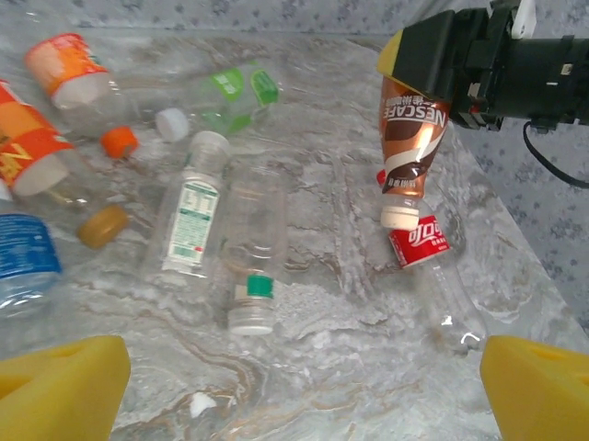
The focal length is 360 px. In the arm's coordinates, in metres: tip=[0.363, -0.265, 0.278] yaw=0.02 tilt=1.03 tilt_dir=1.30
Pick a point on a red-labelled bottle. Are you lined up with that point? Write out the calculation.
Red-labelled bottle: pixel (418, 244)
Where the gripper would land if lowered straight down: (170, 401)
Gap right in the image ≈ 0.242 m
Gap up in the image ≈ 0.168 m
Image right, in the arm's axes = (cos(yaw), sin(yaw)) = (cos(0.02), sin(0.02)) = (1.000, 0.020)
Image up, in the arm's axes = (-sin(yaw), cos(yaw)) = (-0.020, 1.000)
Move = gap right * image right + gap up * image up = 0.242 * (1.000, 0.020) + 0.168 * (-0.020, 1.000) = (0.239, 0.173) m
Target = tip + move = (0.363, -0.265) + (0.239, 0.173) = (0.602, -0.092) m
Length of the move = sqrt(0.239^2 + 0.173^2) = 0.295 m
Lined up (within 0.02 m)? 0.295 >= 0.02, so no
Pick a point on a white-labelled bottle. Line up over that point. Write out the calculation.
White-labelled bottle: pixel (195, 217)
Where the gripper would land if lowered straight down: (170, 401)
Gap right in the image ≈ -0.011 m, ignoring height (the point only appears right of the landing spot because of the viewpoint)
Gap up in the image ≈ 0.138 m
Image right, in the arm's axes = (cos(yaw), sin(yaw)) = (cos(0.02), sin(0.02)) = (1.000, 0.020)
Image up, in the arm's axes = (-sin(yaw), cos(yaw)) = (-0.020, 1.000)
Move = gap right * image right + gap up * image up = -0.011 * (1.000, 0.020) + 0.138 * (-0.020, 1.000) = (-0.014, 0.138) m
Target = tip + move = (0.363, -0.265) + (-0.014, 0.138) = (0.349, -0.127) m
Length of the move = sqrt((-0.014)^2 + 0.138^2) = 0.139 m
Already lined up (within 0.02 m)? 0.139 >= 0.02, so no
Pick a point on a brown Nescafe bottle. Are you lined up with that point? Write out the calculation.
Brown Nescafe bottle: pixel (412, 146)
Where the gripper would land if lowered straight down: (170, 401)
Gap right in the image ≈ 0.141 m
Gap up in the image ≈ 0.187 m
Image right, in the arm's axes = (cos(yaw), sin(yaw)) = (cos(0.02), sin(0.02)) = (1.000, 0.020)
Image up, in the arm's axes = (-sin(yaw), cos(yaw)) = (-0.020, 1.000)
Move = gap right * image right + gap up * image up = 0.141 * (1.000, 0.020) + 0.187 * (-0.020, 1.000) = (0.137, 0.190) m
Target = tip + move = (0.363, -0.265) + (0.137, 0.190) = (0.500, -0.075) m
Length of the move = sqrt(0.137^2 + 0.190^2) = 0.234 m
Lined up (within 0.02 m)? 0.234 >= 0.02, so no
